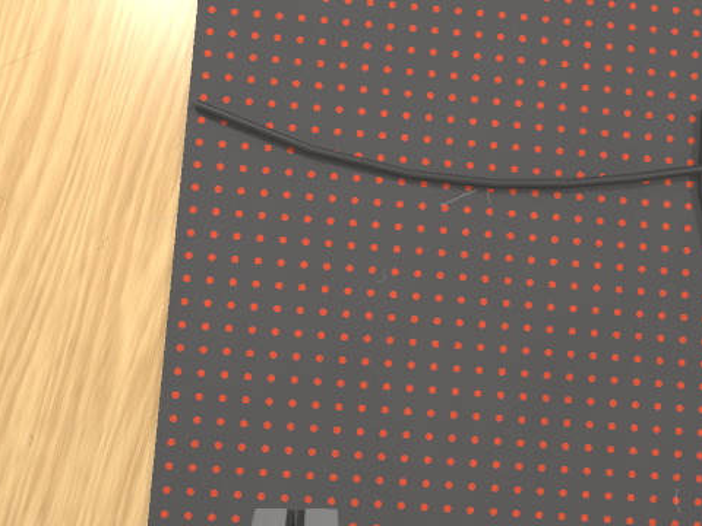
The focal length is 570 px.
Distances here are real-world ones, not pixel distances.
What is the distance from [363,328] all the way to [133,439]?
105 mm

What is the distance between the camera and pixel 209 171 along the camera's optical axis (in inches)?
9.51

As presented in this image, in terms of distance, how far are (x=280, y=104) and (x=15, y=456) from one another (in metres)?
0.182

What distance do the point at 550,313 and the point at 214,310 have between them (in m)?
0.142

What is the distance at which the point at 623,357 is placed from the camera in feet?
0.805

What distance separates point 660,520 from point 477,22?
22.6 cm

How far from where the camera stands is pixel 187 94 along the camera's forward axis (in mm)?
245

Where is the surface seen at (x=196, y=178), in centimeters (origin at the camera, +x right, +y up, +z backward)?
(-6.5, 3.5, -24.1)

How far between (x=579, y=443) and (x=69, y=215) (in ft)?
0.772

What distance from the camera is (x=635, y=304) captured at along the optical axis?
0.247 metres

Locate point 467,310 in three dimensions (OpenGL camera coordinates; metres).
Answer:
(0.049, -0.020, -0.243)

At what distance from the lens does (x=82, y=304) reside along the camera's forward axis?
9.39 inches

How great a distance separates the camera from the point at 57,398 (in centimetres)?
23.6

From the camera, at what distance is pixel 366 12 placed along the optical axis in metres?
0.248

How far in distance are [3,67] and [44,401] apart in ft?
0.465

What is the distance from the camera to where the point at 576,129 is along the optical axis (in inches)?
9.84

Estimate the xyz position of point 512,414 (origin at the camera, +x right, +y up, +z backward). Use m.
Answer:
(0.068, -0.064, -0.242)

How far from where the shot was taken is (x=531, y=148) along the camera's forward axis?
0.815ft
